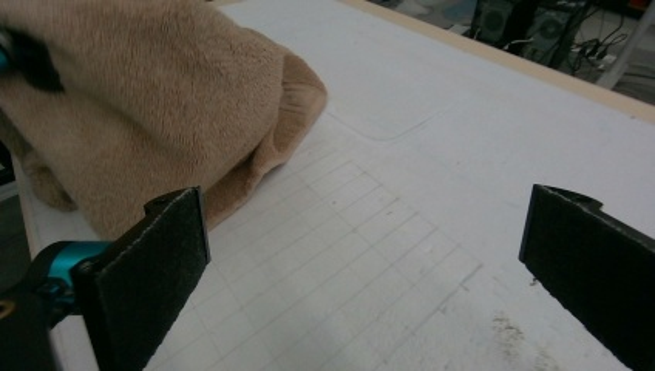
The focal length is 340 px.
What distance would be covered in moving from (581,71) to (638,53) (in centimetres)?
25.8

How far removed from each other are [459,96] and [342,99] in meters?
0.13

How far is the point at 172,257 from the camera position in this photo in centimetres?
7.7

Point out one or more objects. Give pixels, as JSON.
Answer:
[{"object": "mat", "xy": [195, 98]}, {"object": "towel", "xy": [156, 101]}]

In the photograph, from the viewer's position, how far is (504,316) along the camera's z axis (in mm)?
201

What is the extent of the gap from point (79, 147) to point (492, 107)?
359 mm

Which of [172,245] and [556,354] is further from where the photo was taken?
[556,354]

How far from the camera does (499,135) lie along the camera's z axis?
320 mm

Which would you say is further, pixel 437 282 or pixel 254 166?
pixel 254 166

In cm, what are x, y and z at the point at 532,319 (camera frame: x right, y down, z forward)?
(12.4, 8.0, 19.9)

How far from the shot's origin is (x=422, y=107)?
0.35 m

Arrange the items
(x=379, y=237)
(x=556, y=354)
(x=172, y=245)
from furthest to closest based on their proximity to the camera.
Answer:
(x=379, y=237) > (x=556, y=354) > (x=172, y=245)

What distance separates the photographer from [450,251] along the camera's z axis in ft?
0.77

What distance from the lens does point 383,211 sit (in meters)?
0.26

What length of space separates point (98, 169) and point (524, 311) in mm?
269

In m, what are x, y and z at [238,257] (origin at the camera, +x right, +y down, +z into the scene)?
(-0.061, 0.050, 0.235)

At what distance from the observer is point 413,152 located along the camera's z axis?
1.002ft

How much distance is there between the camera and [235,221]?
0.26m
